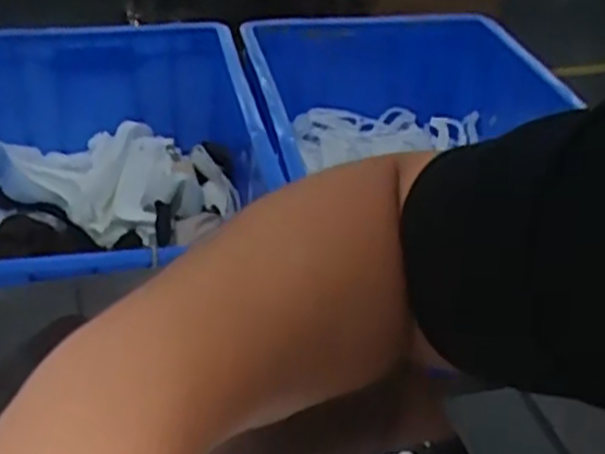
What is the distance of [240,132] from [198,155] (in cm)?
8.6

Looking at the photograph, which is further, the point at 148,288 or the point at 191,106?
the point at 191,106

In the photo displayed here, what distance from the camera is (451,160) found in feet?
1.269

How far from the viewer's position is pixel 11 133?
1021 millimetres

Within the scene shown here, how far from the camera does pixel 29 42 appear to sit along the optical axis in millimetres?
949

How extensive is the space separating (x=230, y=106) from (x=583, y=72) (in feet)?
5.610

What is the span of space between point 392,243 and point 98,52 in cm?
71.1

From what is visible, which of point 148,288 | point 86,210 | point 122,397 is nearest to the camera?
point 122,397

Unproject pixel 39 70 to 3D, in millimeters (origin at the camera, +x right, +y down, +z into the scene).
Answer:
(-349, -208, 979)

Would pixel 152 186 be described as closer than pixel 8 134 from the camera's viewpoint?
Yes

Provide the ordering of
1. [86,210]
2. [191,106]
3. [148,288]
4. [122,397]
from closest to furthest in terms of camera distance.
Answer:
[122,397] → [148,288] → [86,210] → [191,106]

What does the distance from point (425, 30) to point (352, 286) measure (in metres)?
0.682

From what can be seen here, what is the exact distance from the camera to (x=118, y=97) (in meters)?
0.996

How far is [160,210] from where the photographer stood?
87.9 cm

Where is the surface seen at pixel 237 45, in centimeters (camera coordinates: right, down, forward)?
(-8.7, -24.0, 99.1)

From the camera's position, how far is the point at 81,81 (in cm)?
99.0

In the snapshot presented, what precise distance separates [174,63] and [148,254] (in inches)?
17.04

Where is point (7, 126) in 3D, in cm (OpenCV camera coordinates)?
(-40.7, -13.9, 101.4)

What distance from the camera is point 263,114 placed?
0.877 meters

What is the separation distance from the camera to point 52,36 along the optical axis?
95.0 centimetres

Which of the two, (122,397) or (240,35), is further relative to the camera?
(240,35)

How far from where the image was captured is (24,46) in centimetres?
95.1

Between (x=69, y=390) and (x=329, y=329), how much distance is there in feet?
0.459
